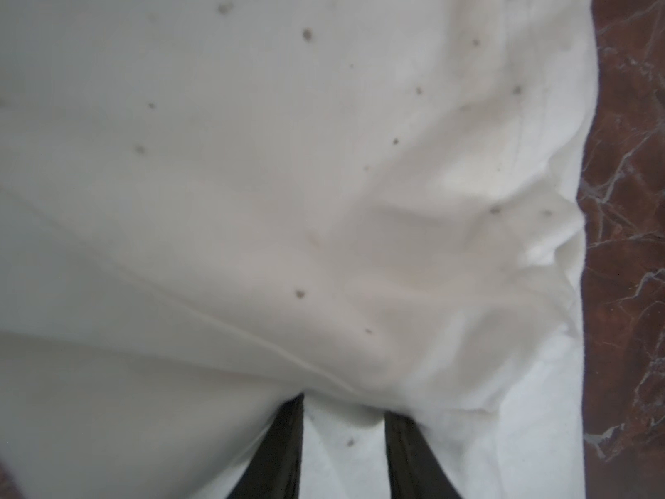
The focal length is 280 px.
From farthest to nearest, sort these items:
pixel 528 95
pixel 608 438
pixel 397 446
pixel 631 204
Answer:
pixel 608 438
pixel 631 204
pixel 528 95
pixel 397 446

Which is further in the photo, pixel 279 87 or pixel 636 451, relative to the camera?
pixel 636 451

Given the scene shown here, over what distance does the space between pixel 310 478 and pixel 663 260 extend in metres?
0.20

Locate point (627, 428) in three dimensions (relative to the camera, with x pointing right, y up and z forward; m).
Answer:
(0.176, -0.100, 0.160)

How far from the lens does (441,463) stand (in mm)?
101

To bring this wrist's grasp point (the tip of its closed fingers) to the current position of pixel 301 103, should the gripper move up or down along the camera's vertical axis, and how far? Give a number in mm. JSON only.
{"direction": "up", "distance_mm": 91}

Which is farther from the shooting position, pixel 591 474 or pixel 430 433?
pixel 591 474

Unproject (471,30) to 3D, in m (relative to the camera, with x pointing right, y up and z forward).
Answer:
(0.045, 0.065, 0.087)

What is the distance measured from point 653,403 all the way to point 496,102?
0.21 meters

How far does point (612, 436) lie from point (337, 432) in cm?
17.8

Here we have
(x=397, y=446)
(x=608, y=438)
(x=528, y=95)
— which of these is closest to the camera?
(x=397, y=446)

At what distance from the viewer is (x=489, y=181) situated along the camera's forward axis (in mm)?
96

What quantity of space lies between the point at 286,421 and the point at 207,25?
105 millimetres

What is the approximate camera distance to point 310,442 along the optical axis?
0.10 metres

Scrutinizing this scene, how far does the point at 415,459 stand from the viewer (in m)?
0.06

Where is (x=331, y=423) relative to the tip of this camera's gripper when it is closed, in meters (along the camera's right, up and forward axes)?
(-0.003, -0.006, 0.003)

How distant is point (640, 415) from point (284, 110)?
253mm

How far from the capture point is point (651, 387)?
16.0 centimetres

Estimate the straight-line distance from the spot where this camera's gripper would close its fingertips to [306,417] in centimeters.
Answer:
1.2

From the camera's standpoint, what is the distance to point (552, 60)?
0.10m

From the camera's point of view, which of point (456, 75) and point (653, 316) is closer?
point (456, 75)

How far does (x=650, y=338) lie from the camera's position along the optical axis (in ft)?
0.50

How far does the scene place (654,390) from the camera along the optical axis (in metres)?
0.16

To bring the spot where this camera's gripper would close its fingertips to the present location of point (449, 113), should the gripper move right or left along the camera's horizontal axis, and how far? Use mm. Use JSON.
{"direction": "right", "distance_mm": 35}

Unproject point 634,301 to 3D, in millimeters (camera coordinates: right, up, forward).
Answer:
(162, -26, 144)

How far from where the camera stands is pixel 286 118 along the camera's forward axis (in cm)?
8.5
